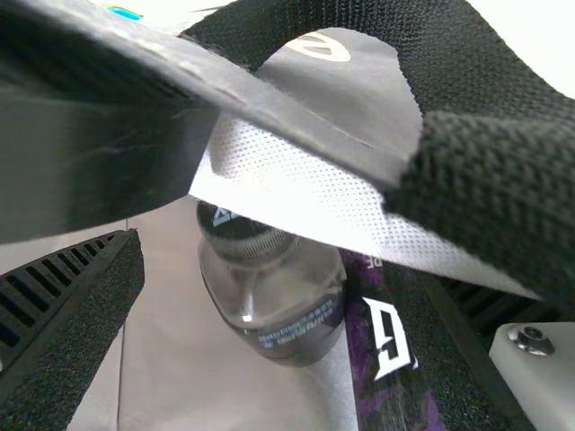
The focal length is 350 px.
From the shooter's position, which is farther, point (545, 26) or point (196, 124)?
point (545, 26)

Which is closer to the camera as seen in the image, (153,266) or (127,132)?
(127,132)

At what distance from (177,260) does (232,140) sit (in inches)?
9.56

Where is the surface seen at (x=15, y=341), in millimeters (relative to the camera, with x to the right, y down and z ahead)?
(-52, 24, 67)

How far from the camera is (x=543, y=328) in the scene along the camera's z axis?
0.203 ft

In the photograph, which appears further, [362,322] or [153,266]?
[153,266]

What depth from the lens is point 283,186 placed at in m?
0.080

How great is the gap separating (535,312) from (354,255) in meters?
0.157

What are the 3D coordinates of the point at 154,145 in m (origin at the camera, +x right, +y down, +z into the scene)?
(-0.023, -0.012, 0.060)

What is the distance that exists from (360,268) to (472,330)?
15.3 centimetres

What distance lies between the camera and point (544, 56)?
26.4cm

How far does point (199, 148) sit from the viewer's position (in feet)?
0.238

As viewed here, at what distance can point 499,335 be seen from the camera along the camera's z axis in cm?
6.3

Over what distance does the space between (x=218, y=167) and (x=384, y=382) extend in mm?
158

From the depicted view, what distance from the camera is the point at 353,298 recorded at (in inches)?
8.52

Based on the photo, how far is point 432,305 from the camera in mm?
77

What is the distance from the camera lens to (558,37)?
0.811 ft
